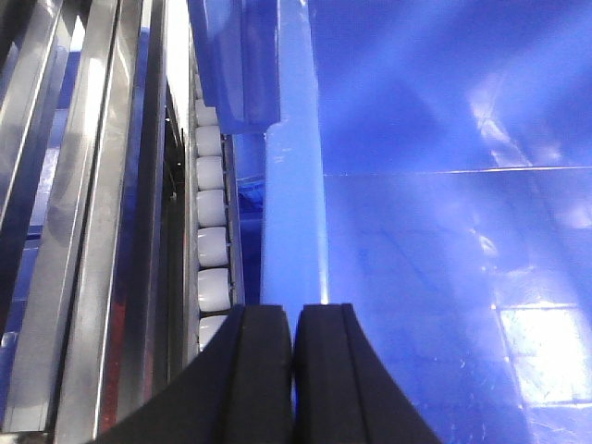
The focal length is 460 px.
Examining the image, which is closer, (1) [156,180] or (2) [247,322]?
(2) [247,322]

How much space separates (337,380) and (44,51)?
0.502m

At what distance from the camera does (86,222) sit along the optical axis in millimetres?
344

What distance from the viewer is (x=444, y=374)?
28.7 centimetres

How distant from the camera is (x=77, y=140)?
1.288 feet

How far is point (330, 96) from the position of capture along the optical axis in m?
0.309

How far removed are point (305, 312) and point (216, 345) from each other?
0.021 metres

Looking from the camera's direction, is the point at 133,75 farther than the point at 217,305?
Yes

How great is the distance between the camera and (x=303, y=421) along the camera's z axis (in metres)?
0.073

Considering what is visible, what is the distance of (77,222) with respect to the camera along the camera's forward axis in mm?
343

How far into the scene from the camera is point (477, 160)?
36.4cm

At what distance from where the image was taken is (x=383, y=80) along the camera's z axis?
29.6 centimetres

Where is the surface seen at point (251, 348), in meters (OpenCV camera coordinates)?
(-0.007, 0.029, 0.090)

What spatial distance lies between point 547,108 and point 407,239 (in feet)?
0.431

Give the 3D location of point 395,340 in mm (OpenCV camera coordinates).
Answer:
(71, 89, 297)

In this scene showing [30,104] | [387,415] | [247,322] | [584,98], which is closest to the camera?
[387,415]

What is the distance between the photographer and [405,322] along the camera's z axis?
304mm

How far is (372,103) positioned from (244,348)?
25.2cm

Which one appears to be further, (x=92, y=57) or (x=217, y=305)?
(x=92, y=57)

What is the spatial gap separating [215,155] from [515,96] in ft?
0.778

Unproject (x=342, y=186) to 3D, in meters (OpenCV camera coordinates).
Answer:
(0.047, -0.013, 0.369)

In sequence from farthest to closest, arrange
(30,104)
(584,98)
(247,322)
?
(30,104), (584,98), (247,322)

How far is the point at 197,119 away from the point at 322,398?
38.2 centimetres
